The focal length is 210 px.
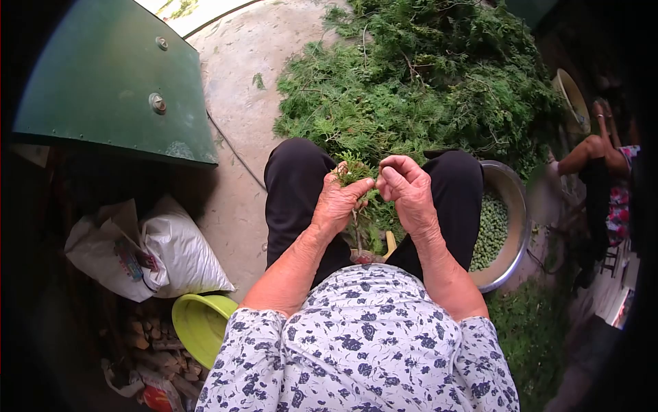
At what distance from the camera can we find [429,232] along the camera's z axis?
0.910 feet

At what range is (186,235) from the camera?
67.5 centimetres

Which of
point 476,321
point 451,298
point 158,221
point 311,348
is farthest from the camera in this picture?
point 158,221

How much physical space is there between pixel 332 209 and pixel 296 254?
0.284 feet

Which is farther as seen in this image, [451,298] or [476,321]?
[451,298]

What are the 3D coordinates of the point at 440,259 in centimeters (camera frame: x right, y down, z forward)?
(17.5, 8.3, 27.8)

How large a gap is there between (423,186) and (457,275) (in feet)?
0.498

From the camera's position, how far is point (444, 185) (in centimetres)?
31.2

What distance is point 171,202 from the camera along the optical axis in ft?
2.472

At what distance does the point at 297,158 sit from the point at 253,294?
0.225m

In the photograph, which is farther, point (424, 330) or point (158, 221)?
point (158, 221)

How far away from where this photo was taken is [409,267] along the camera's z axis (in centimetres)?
36.7

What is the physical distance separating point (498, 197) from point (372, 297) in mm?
759

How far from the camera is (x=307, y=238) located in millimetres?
312

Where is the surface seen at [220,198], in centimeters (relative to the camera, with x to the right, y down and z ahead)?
(-45.6, -2.9, 84.0)

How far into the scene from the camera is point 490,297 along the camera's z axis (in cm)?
66.4

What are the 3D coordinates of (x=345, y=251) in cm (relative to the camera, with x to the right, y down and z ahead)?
(4.2, 9.5, 42.6)

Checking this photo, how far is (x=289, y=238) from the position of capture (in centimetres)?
33.3

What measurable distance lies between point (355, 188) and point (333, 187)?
0.033m

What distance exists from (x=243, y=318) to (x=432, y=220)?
1.015 feet

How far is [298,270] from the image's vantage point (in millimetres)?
307

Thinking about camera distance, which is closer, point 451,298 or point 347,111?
point 451,298

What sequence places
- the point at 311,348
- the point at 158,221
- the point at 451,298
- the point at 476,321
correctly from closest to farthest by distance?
the point at 311,348 < the point at 476,321 < the point at 451,298 < the point at 158,221
